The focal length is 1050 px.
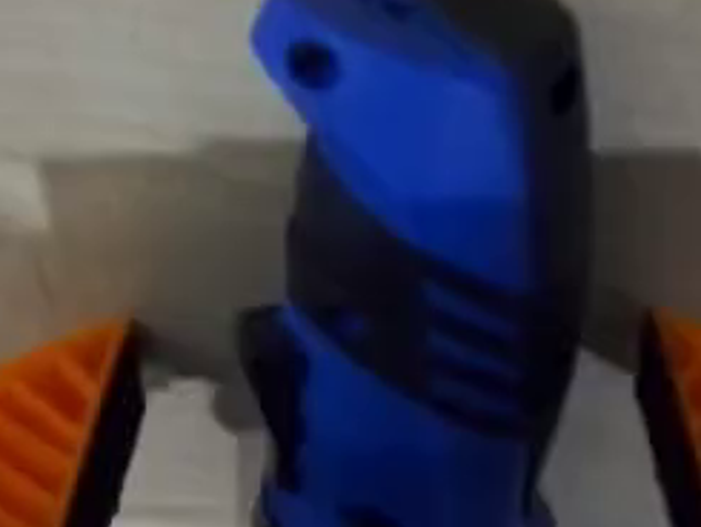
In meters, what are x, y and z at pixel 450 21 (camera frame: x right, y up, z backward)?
(0.013, 0.031, -0.134)

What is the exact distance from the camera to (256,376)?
6.81 inches

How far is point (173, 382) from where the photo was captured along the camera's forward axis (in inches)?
8.18

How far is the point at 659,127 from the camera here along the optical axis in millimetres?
174

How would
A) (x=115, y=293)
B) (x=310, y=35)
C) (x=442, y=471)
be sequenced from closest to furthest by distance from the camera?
1. (x=310, y=35)
2. (x=442, y=471)
3. (x=115, y=293)

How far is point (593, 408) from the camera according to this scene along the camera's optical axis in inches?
8.34

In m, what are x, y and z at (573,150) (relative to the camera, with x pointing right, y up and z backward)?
(0.031, 0.016, -0.144)

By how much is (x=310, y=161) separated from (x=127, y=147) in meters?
0.042

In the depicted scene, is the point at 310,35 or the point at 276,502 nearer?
the point at 310,35

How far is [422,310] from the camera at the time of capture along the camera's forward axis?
149 millimetres

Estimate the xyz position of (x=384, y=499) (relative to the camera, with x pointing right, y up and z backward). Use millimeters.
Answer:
(6, -39, -170)

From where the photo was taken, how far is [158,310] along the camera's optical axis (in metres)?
0.197

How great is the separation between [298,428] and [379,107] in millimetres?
61

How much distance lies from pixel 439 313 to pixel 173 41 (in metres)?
0.060

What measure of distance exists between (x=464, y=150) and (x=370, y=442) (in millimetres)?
54

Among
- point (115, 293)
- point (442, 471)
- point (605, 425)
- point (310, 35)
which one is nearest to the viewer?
point (310, 35)

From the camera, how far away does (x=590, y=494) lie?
0.745 ft

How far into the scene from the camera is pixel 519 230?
0.473 ft

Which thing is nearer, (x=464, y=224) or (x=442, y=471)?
(x=464, y=224)

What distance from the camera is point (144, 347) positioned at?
0.202m

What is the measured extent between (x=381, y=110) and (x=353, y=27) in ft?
0.035

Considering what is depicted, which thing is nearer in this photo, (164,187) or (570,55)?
(570,55)

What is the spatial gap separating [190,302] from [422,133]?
0.077m
